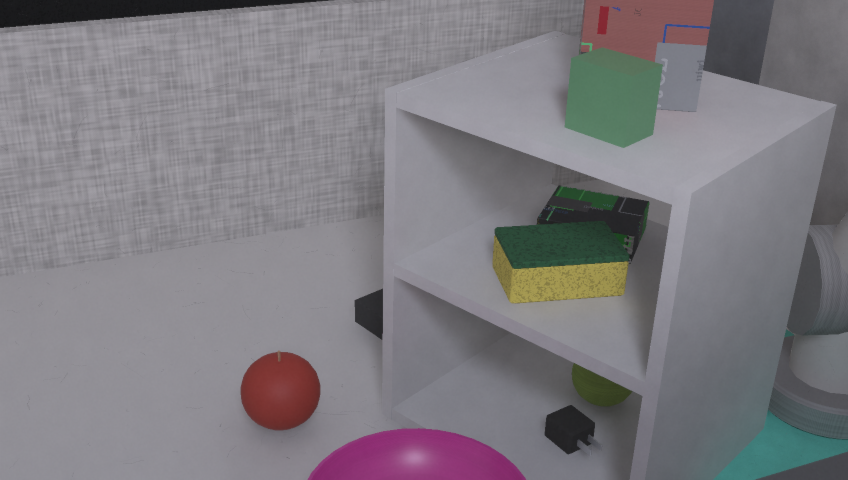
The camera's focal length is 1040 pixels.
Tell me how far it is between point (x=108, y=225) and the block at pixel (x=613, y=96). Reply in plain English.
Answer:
About 711 millimeters apart.
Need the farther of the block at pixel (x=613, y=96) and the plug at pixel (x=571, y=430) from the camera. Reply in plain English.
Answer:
The plug is the more distant one.
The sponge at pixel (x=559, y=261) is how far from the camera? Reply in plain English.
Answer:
I'd estimate 842 millimeters.
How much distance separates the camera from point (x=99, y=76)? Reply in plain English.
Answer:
It's about 1148 millimeters away.
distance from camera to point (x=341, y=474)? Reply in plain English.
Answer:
879 millimeters, roughly.
